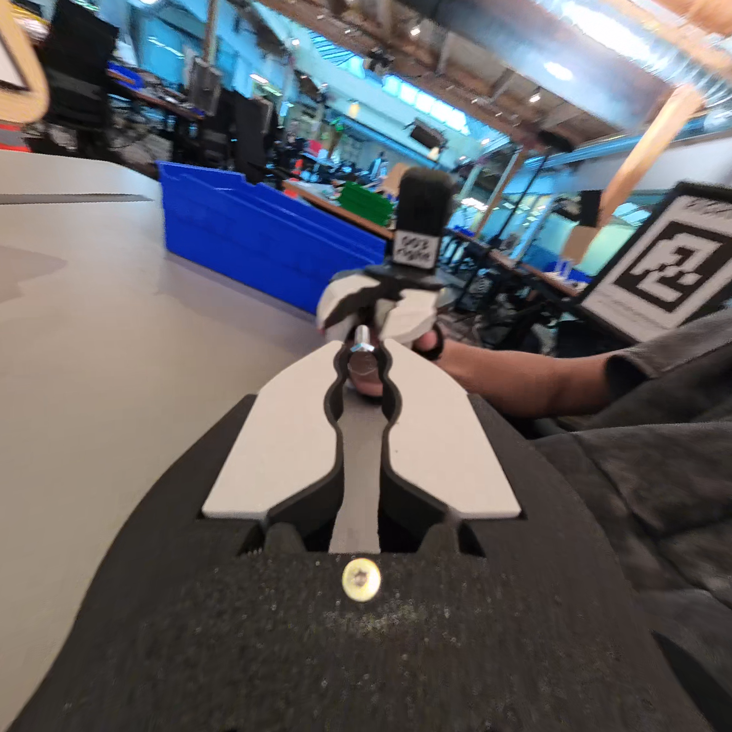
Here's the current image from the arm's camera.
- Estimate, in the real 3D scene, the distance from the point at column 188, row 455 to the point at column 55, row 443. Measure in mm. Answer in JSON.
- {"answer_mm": 159}
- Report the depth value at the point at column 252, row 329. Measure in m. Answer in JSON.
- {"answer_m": 0.340}
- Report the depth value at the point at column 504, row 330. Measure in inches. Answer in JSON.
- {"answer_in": 142.4}
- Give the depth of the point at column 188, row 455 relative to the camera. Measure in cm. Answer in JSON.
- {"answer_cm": 7.5}
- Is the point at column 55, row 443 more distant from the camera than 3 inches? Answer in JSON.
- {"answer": true}
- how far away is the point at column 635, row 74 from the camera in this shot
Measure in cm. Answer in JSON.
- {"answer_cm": 309.8}
